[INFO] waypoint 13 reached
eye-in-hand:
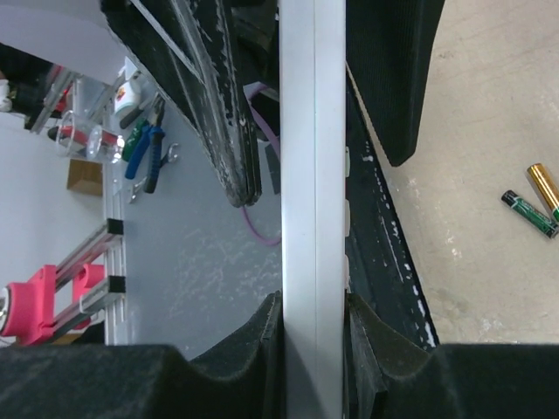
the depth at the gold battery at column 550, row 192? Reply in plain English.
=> 235 millimeters.
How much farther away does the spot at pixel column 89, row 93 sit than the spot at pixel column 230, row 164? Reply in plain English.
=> The spot at pixel column 89, row 93 is 960 millimeters farther back.
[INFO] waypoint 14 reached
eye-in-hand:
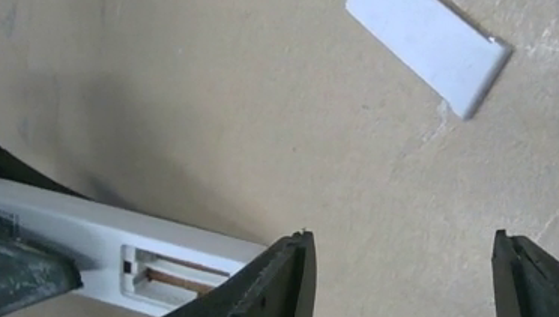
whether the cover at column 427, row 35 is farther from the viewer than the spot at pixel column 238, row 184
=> No
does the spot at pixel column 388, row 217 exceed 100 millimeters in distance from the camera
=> Yes
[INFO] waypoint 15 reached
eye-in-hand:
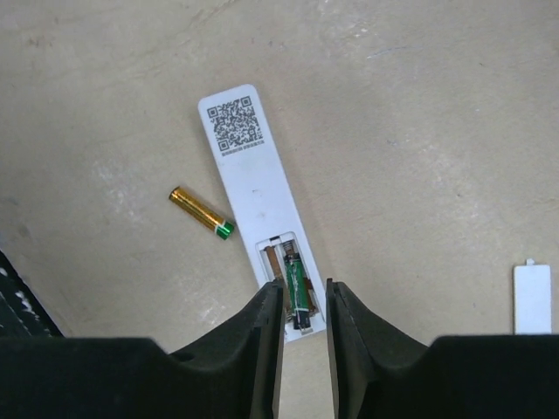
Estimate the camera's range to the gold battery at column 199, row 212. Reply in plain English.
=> Roughly 231 millimeters.
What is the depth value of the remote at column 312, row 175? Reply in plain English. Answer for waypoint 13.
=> Looks like 106 millimeters.
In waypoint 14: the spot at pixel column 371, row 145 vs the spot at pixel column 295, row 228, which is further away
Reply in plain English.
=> My answer is the spot at pixel column 295, row 228.
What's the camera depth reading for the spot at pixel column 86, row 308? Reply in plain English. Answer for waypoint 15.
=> Its depth is about 245 millimeters.
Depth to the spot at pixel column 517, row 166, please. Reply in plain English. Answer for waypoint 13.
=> About 261 millimeters.
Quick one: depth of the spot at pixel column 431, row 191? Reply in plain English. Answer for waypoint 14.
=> I'd say 212 millimeters.
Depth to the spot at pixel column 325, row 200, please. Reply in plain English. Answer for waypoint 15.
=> The camera is 237 millimeters from the spot at pixel column 325, row 200.
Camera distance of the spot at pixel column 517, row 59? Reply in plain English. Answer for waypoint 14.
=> About 180 millimeters.
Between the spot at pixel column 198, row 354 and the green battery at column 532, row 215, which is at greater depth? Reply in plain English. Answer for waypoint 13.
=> It would be the green battery at column 532, row 215.
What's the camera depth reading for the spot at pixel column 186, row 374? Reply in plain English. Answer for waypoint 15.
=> The depth is 44 millimeters.
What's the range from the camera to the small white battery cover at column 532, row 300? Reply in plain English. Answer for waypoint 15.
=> Approximately 230 millimeters.
